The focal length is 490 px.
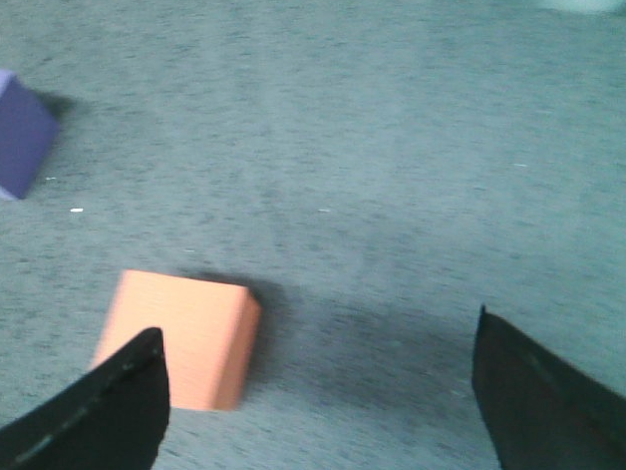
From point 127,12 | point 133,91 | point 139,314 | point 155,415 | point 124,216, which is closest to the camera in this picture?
point 155,415

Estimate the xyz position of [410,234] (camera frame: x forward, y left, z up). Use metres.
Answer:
(0.314, -0.062, 0.001)

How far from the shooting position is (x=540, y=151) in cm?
33.2

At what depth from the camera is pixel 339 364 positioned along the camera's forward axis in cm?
28.8

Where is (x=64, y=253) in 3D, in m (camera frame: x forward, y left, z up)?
(0.311, 0.157, -0.012)

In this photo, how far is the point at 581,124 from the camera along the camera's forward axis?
0.338 metres

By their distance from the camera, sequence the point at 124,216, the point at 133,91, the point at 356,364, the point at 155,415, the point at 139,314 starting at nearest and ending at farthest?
the point at 155,415 < the point at 139,314 < the point at 356,364 < the point at 124,216 < the point at 133,91

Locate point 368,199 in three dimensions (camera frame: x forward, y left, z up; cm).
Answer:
(32.2, -3.6, 2.4)

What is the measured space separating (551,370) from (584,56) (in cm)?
34.7

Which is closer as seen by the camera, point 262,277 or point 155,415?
point 155,415

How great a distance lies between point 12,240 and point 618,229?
1.258 ft

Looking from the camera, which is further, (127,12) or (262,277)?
(127,12)

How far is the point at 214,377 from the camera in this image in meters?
0.227

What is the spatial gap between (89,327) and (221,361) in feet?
0.374

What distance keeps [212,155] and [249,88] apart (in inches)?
2.30

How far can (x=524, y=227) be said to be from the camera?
314 mm

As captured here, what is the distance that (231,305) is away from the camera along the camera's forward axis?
23.8 centimetres

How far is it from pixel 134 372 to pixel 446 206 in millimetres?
260

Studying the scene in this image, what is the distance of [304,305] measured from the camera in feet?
0.983

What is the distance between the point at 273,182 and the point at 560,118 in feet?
0.665

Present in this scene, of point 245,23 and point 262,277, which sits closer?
point 262,277

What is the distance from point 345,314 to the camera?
11.71 inches

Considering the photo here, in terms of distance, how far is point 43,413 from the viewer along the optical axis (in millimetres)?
79
